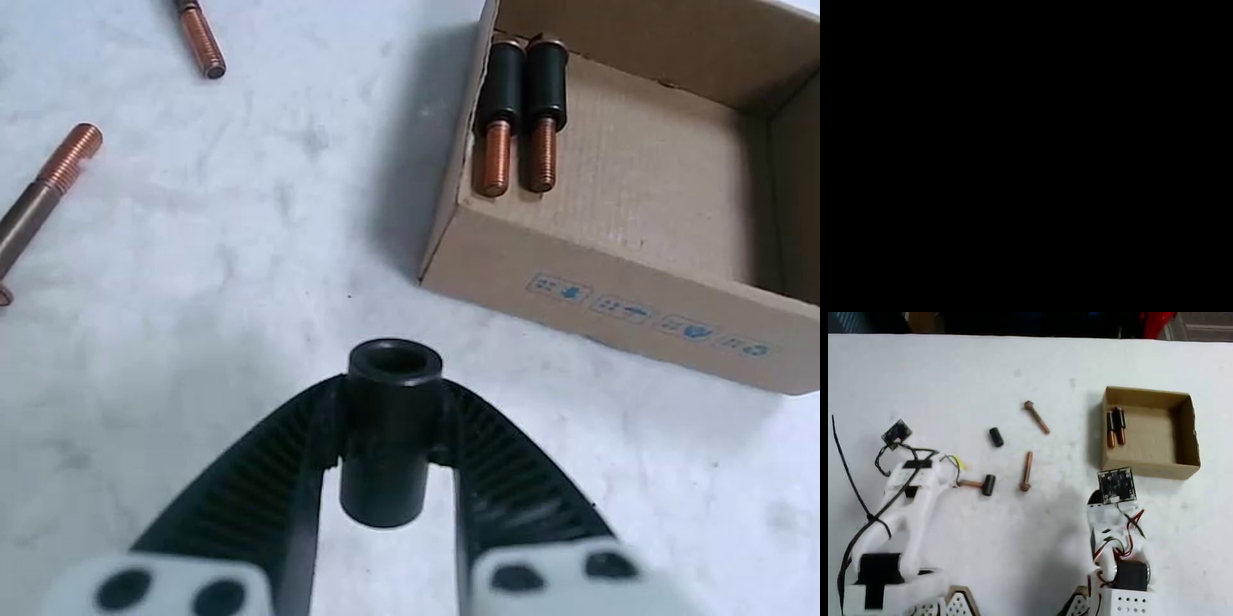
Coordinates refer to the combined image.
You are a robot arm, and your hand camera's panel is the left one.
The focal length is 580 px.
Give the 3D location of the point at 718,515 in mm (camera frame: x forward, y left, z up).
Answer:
(195, -99, -69)

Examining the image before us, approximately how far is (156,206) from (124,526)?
10.3 cm

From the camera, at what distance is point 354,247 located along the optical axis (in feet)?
0.683

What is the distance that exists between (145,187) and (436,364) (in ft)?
0.448

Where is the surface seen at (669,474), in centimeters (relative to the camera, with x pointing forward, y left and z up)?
(19.7, -8.4, -5.6)

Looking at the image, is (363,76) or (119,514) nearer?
(119,514)

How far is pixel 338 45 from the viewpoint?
9.72 inches

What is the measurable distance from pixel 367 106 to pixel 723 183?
158 mm

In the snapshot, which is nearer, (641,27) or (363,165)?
(363,165)

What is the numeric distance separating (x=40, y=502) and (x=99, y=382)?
0.116 ft

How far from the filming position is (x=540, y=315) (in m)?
0.205

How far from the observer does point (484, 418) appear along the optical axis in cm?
11.7

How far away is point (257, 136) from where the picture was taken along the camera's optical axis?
0.220 metres

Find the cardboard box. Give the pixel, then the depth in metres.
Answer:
(615, 301), 0.187 metres

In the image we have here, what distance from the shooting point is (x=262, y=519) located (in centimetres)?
8.8

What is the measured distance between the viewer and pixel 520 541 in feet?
0.276

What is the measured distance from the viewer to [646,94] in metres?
0.269

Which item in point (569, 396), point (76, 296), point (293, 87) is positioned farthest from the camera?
point (293, 87)
